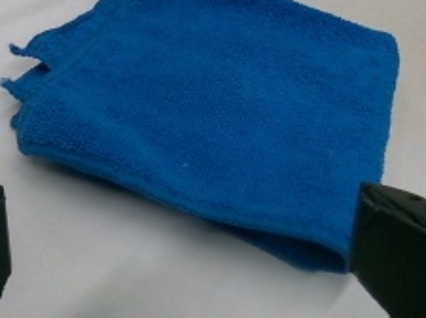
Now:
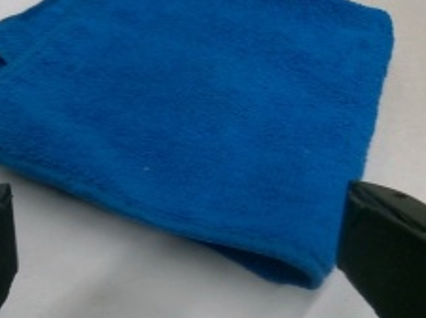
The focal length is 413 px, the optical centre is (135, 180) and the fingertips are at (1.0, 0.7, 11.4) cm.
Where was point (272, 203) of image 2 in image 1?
[304, 195]
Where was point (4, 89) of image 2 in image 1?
[52, 91]
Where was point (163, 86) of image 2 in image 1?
[195, 93]
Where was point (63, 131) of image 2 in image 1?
[108, 129]
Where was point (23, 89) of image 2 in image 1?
[69, 92]
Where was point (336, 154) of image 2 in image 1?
[358, 154]
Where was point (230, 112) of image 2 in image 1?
[257, 118]
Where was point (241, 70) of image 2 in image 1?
[265, 82]
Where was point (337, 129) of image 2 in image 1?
[357, 133]
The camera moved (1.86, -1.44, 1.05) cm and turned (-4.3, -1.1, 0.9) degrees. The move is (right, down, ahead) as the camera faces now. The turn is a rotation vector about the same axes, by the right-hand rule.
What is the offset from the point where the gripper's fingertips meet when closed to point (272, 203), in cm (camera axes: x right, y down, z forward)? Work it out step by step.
In image 1: (304, 195)
Lens distortion: small
Corrected for the turn = (304, 195) rotated by (4.3, 1.1, -0.9) degrees = (313, 161)
Shift in y = 161 − 203 = -42 px
Pixels from centre = 161 − 180 = -19 px
Depth = (focal length × move down − pixels from centre × move ahead) / shift = (413 × (-1.44) − (-19) × 1.05) / (-42) = (-594.72 − (-19.95)) / (-42) = -574.77 / (-42) = 13.7 cm
Right of the camera = (x − centre x) × depth / focal length = (272 − 135) × 13.7 / 413 = 4.5 cm
Down from the camera = (y − centre y) × depth / focal length = (203 − 180) × 13.7 / 413 = 0.8 cm
Offset = (right, down, depth) − fingertips = (4.5, 0.8, 13.7) − (1.0, 0.7, 11.4) = (3.5, 0.1, 2.3) cm
Would closing now pinch that exact spot? no
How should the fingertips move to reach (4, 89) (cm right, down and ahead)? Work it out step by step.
In image 1: (52, 91)
Lens distortion: small
Corrected for the turn = (52, 91) rotated by (4.3, 1.1, -0.9) degrees = (57, 60)
Shift in x = 57 − 4 = 53 px
Pixels from centre = 57 − 135 = -78 px
Depth = (focal length × move right − pixels from centre × move ahead) / shift = (413 × 1.86 − (-78) × 1.05) / 53 = (768.18 − (-81.9)) / 53 = 850.08 / 53 = 16.0 cm
Right of the camera = (x − centre x) × depth / focal length = (4 − 135) × 16.0 / 413 = -5.1 cm
Down from the camera = (y − centre y) × depth / focal length = (89 − 180) × 16.0 / 413 = -3.5 cm
Offset = (right, down, depth) − fingertips = (-5.1, -3.5, 16.0) − (1.0, 0.7, 11.4) = (-6.1, -4.2, 4.6) cm
Would closing now pinch that exact spot? no
